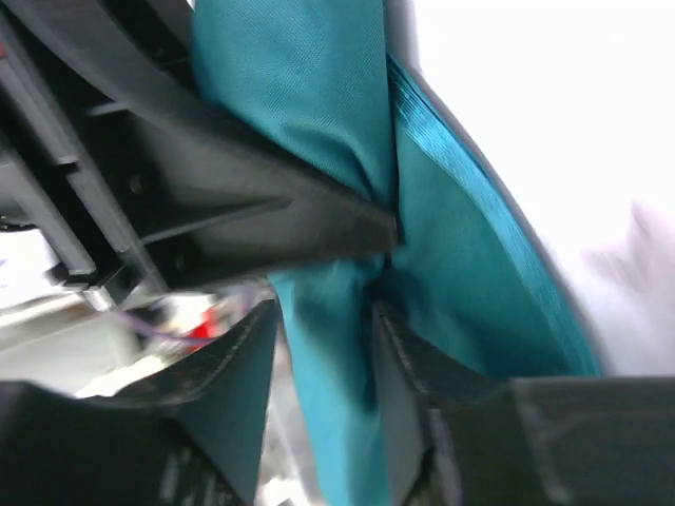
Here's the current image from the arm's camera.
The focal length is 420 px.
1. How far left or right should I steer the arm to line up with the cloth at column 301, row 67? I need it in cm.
left by 0.4
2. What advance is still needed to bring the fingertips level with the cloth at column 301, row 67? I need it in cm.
2.5
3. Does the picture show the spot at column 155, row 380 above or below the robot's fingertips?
below
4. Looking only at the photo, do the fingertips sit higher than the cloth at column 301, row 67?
no
